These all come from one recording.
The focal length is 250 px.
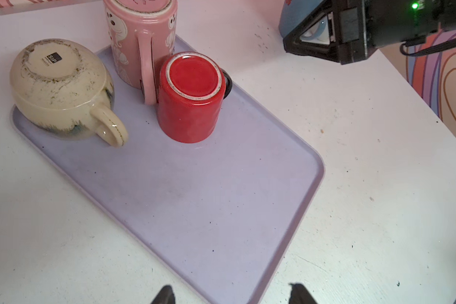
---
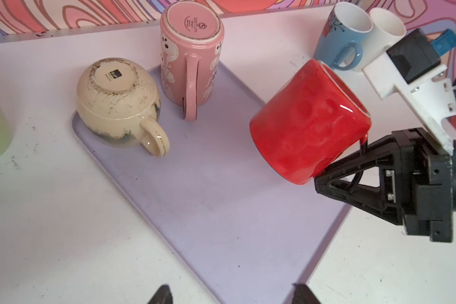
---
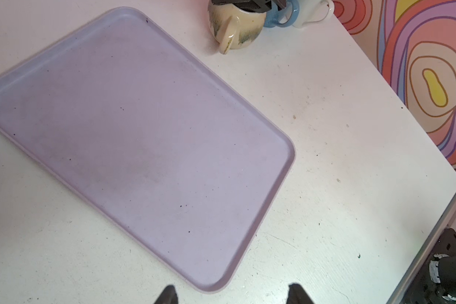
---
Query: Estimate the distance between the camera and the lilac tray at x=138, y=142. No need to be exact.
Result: Roughly 351 mm
